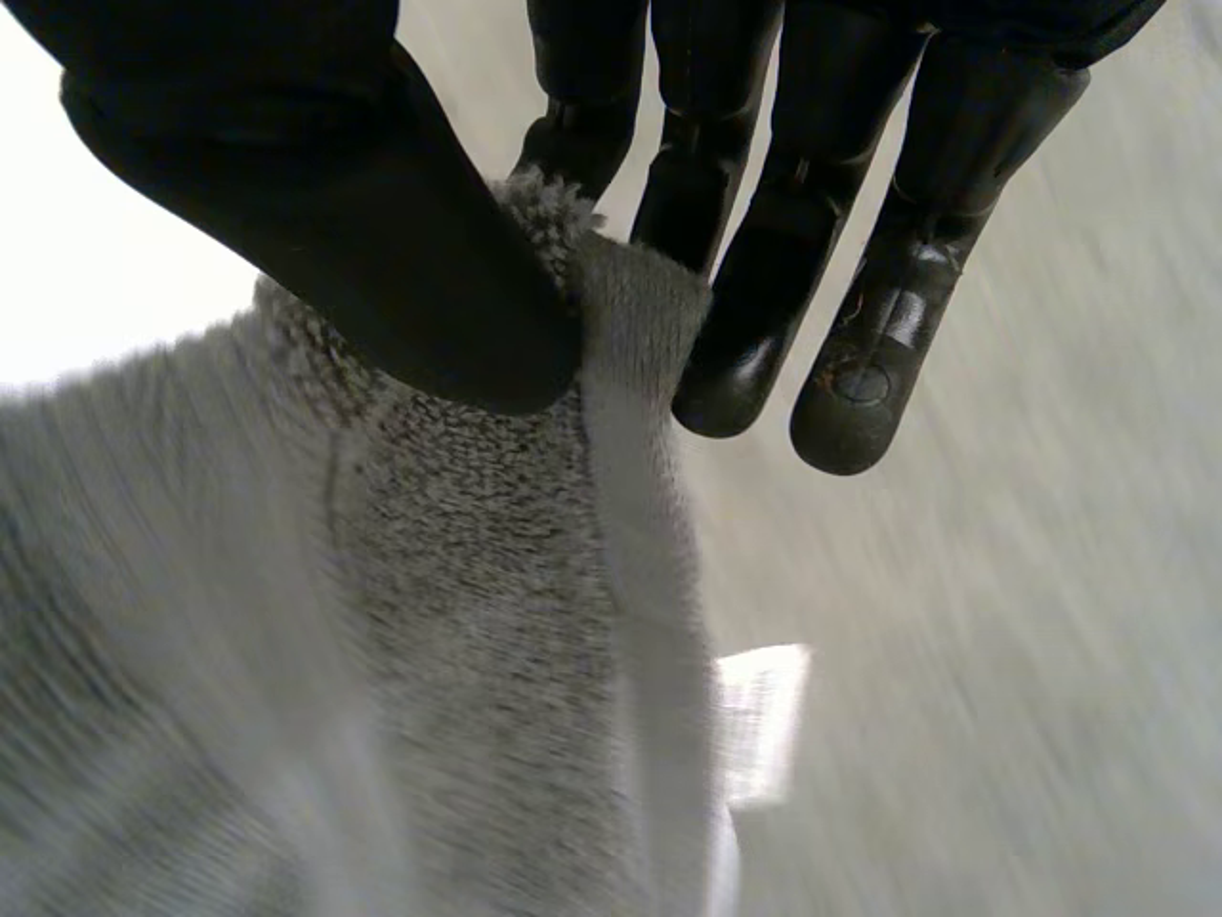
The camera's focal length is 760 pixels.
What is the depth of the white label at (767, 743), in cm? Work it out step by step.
Real size ≈ 13.5 cm
Endpoints: (762, 647), (771, 804)
Apparent size = sqrt((771 - 762)^2 + (804 - 647)^2) = 157 px
Depth = focal length * real size / apparent size = 760 * 13.5 / 157 = 65.4 cm
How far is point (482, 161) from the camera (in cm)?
61.4
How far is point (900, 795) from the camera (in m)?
0.590
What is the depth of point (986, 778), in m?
0.570
